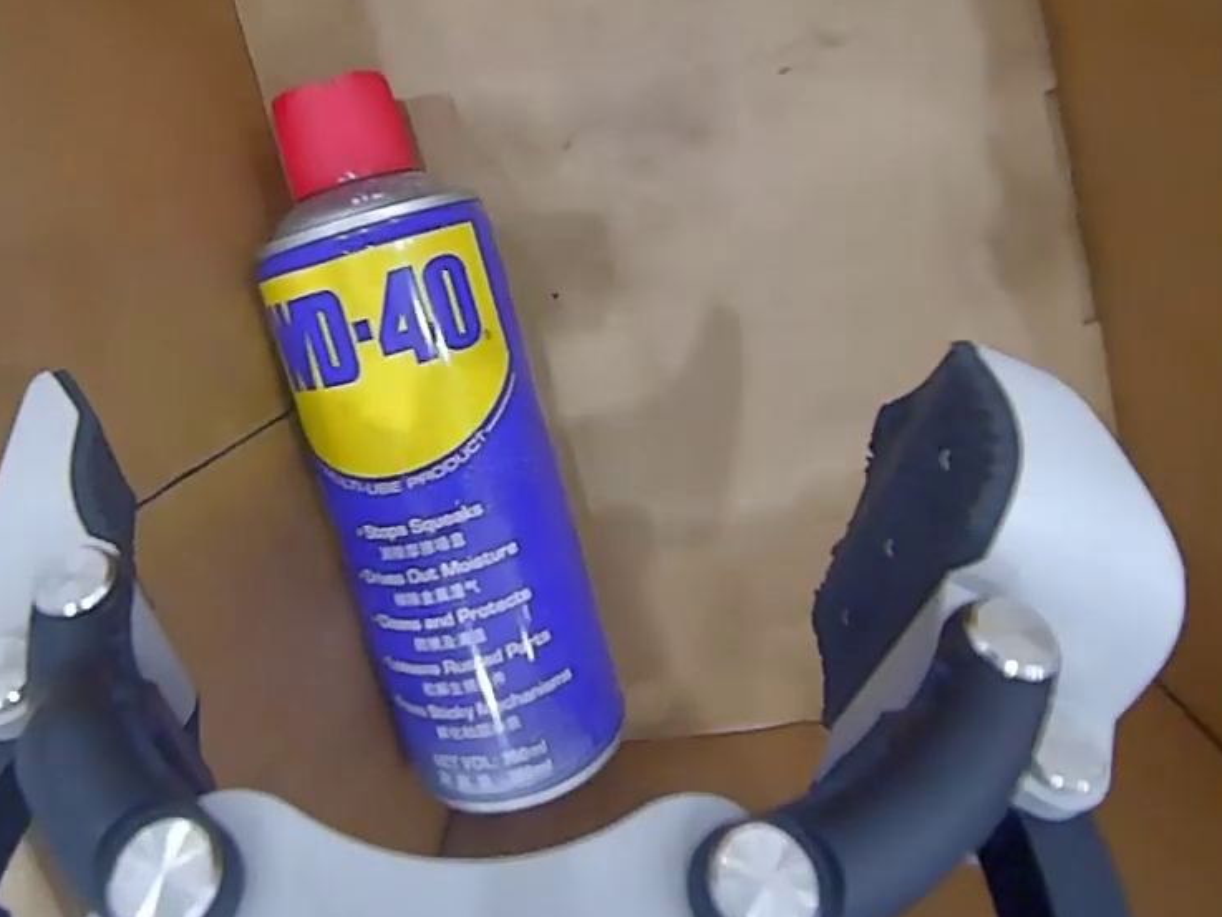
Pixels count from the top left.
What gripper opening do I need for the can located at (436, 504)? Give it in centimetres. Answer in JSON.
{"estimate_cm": 6.1}
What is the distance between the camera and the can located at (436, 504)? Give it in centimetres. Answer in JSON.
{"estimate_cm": 19.4}
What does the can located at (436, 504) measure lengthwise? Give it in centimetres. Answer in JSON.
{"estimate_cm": 19.4}
